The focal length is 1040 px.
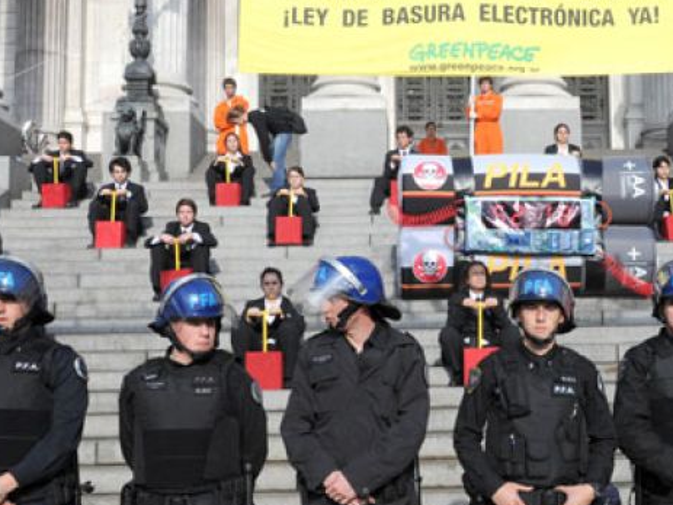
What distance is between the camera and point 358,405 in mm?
4752

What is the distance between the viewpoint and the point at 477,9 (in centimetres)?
1700

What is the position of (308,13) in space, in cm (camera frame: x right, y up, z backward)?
(-44, 391, -1720)

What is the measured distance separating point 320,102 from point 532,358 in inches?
565

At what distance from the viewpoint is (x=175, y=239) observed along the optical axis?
40.5ft

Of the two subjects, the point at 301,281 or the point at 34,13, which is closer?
the point at 301,281

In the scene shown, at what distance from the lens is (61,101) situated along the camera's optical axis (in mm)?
25784

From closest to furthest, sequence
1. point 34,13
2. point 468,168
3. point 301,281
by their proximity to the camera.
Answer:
point 301,281 → point 468,168 → point 34,13

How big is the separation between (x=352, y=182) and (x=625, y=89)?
11368 millimetres

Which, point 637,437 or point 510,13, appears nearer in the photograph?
point 637,437

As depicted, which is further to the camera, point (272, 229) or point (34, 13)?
point (34, 13)

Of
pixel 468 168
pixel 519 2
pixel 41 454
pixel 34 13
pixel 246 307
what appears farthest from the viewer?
pixel 34 13

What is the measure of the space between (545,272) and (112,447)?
4.35 meters

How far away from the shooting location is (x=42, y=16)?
25.7m

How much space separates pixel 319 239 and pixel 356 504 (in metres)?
9.78

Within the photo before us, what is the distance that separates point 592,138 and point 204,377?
2277cm

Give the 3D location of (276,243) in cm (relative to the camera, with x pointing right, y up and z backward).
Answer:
(-78, 12, -1392)

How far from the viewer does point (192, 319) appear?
15.1 feet

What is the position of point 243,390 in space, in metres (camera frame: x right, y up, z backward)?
(-0.41, -0.61, -4.68)

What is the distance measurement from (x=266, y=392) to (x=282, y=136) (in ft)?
27.8

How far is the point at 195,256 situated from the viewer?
12.4 meters

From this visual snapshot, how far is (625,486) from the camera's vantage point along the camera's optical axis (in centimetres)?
704

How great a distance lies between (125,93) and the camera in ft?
65.8
